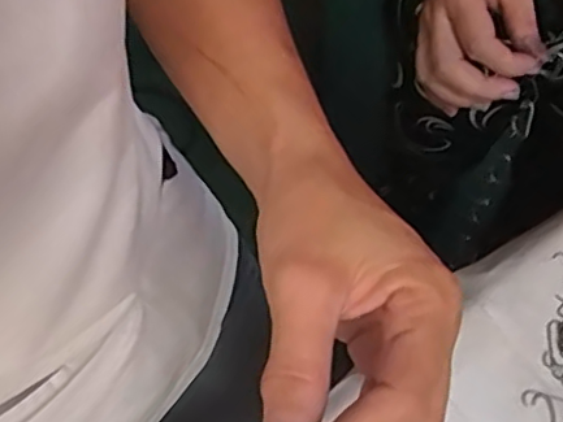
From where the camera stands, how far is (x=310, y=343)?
0.224 metres

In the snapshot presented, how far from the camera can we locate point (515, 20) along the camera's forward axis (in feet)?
1.408

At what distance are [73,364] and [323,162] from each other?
0.192 metres

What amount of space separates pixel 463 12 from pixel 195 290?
0.772 ft

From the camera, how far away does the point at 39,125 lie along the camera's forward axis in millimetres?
236

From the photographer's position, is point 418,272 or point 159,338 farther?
point 159,338

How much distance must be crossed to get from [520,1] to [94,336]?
1.019ft

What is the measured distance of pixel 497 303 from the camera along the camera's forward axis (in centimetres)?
47.9

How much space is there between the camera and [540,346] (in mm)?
466

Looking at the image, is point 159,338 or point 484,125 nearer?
point 159,338

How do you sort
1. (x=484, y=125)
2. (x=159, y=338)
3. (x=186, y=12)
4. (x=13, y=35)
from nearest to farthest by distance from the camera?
(x=13, y=35)
(x=186, y=12)
(x=159, y=338)
(x=484, y=125)

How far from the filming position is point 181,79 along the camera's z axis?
338 mm

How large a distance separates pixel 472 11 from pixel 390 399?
0.933ft

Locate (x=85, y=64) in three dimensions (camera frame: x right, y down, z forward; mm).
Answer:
(-62, -47, 237)

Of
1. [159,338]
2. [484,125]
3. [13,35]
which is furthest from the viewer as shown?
[484,125]

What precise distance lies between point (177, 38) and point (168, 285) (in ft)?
0.509

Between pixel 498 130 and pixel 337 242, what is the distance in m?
0.514

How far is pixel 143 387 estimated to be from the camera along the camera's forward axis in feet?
1.383

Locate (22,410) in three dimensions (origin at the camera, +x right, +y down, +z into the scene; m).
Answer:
(-0.125, 0.097, 0.374)

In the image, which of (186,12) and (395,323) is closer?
(395,323)

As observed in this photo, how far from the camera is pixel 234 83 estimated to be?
0.994 feet

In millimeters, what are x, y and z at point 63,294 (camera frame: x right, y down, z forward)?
(-89, 34, 313)

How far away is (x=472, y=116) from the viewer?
70.2cm
